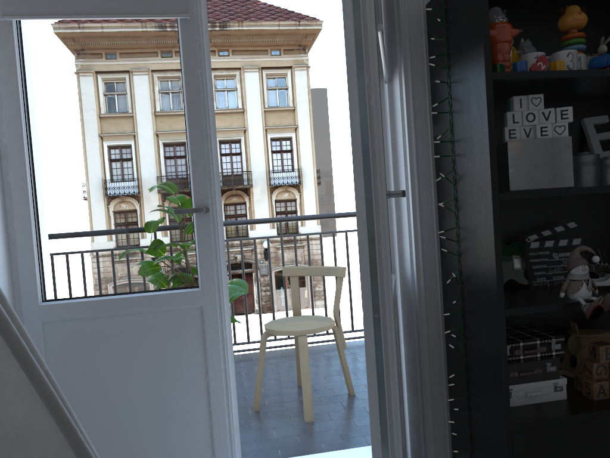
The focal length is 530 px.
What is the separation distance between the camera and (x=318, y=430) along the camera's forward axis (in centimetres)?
247

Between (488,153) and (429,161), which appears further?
(429,161)

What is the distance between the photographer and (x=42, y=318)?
167cm

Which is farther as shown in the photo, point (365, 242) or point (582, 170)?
point (582, 170)

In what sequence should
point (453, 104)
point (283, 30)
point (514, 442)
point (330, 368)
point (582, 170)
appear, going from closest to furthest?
point (514, 442) < point (453, 104) < point (582, 170) < point (330, 368) < point (283, 30)

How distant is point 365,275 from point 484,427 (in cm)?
60

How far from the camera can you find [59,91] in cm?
167

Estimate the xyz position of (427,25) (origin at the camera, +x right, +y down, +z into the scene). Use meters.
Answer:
(0.38, -0.65, 1.66)

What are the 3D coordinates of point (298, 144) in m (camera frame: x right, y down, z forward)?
(-0.31, -4.06, 24.21)

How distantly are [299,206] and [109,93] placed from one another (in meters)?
22.7

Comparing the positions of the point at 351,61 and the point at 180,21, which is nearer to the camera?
the point at 351,61

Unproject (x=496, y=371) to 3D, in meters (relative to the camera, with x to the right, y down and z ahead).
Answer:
(0.51, 0.36, 1.40)

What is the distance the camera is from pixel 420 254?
67.1 inches

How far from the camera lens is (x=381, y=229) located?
1.26 m

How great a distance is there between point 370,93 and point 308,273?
1.89 m

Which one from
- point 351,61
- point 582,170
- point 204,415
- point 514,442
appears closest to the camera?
point 351,61

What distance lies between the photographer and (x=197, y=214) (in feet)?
5.70

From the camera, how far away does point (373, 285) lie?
1.27 m

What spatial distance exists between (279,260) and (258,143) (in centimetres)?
538

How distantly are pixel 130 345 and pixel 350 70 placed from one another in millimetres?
1112

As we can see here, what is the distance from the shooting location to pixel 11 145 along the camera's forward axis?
164cm

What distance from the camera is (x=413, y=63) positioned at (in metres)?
1.68

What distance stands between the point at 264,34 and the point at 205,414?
77.6 feet
